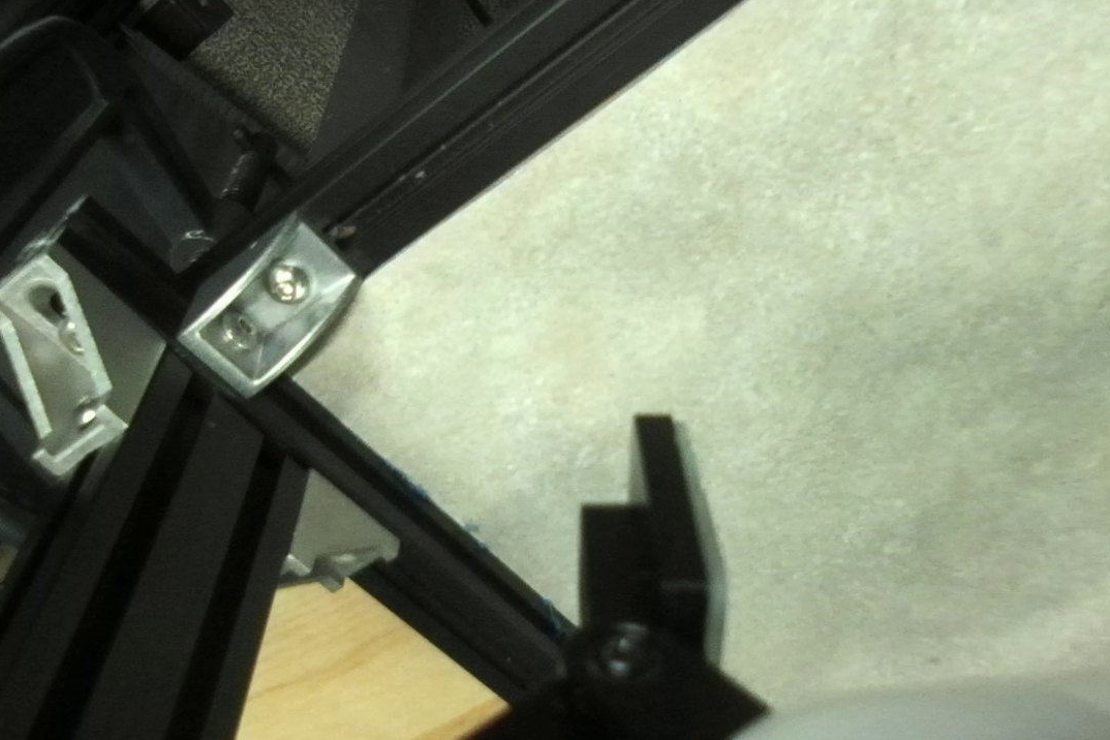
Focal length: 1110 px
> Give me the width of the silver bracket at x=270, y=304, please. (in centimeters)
2 cm
